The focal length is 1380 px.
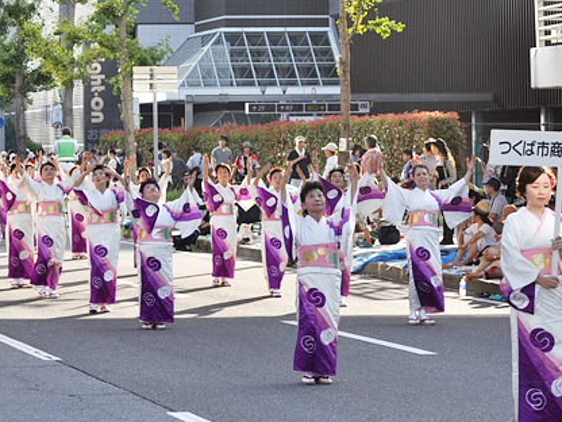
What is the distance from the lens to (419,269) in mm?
14416

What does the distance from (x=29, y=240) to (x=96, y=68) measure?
38.2 meters

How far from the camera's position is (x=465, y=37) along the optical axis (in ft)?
135

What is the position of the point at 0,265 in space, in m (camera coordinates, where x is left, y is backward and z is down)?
(4.51, -22.08, 0.88)

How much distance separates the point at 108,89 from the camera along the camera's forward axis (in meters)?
56.8

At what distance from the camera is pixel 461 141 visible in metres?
29.5

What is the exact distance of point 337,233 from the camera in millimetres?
10844

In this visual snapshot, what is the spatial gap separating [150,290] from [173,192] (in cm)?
2412

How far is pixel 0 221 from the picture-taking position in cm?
2648

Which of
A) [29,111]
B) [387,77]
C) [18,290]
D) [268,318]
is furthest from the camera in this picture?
[29,111]

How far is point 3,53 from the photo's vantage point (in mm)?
46930

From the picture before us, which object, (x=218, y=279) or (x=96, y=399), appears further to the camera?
(x=218, y=279)

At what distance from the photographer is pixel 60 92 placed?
63.4 metres

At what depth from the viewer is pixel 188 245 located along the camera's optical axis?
85.4 feet

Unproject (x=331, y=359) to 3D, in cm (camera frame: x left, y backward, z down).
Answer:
(-38, -1050, 112)

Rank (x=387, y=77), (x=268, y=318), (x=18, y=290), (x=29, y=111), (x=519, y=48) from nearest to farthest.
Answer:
(x=268, y=318) < (x=18, y=290) < (x=519, y=48) < (x=387, y=77) < (x=29, y=111)

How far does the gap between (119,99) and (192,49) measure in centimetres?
544

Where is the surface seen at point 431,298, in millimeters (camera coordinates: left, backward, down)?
(-1571, -14463, 909)

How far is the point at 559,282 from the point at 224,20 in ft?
155

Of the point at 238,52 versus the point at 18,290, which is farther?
the point at 238,52

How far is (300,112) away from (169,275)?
28305 mm

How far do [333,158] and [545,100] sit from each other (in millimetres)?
15556
